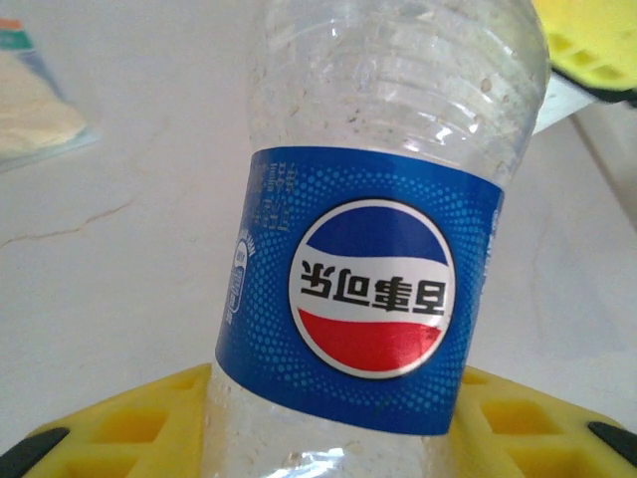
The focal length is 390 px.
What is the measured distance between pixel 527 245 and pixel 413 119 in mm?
399

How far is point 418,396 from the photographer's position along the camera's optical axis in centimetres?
6.0

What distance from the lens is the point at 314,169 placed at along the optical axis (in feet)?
0.211

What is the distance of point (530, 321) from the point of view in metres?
0.366

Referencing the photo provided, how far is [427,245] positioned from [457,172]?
0.042 ft

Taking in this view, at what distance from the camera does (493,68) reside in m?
0.070

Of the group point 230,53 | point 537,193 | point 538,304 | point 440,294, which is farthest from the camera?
point 537,193

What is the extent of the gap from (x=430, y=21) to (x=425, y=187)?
0.110ft

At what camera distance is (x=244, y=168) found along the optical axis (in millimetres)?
283

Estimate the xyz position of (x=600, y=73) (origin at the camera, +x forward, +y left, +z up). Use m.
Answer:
(0.140, -0.102, 0.060)

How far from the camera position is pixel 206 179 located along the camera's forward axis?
0.872 feet

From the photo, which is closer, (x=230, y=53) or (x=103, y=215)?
(x=103, y=215)

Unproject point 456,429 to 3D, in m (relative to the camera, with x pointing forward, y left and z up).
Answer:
(0.066, -0.023, -0.032)

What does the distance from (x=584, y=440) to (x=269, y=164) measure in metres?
0.067

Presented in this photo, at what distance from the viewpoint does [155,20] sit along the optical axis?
0.295 m

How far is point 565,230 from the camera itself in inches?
18.03

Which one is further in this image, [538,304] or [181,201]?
[538,304]
